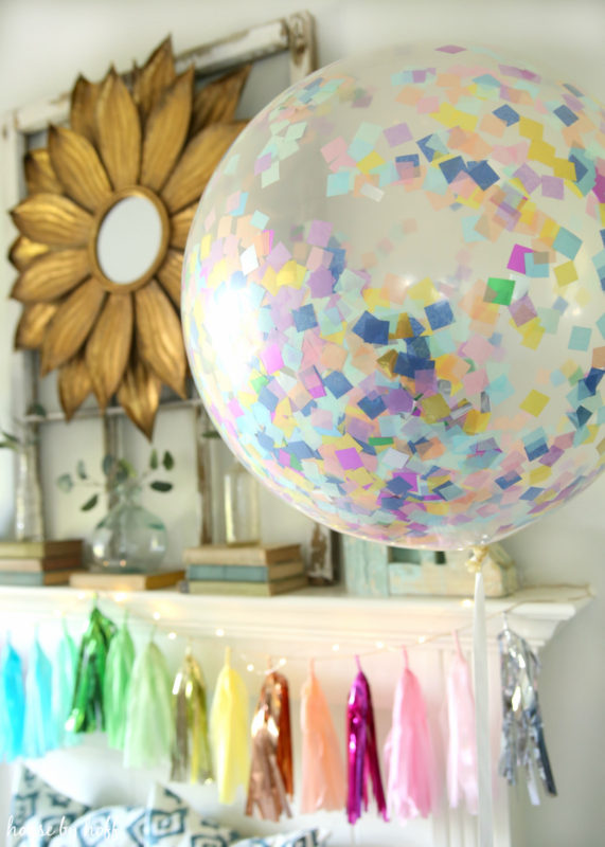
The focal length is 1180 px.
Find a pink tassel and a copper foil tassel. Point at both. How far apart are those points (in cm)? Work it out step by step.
Pink tassel: at (460, 736), depth ≈ 217.5 cm
Copper foil tassel: at (271, 752), depth ≈ 235.0 cm
Offset across the image ≈ 36.1 cm
Depth offset = 235.0 − 217.5 = 17.5 cm
Distance = √(offset across the image² + depth offset²) = √(36.1² + 17.5²) = 40.1 cm
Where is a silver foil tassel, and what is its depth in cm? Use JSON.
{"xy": [521, 717], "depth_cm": 210.1}
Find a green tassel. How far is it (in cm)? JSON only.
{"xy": [118, 686], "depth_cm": 255.5}
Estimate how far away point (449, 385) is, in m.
1.33
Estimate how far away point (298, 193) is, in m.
1.36
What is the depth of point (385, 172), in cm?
133.7
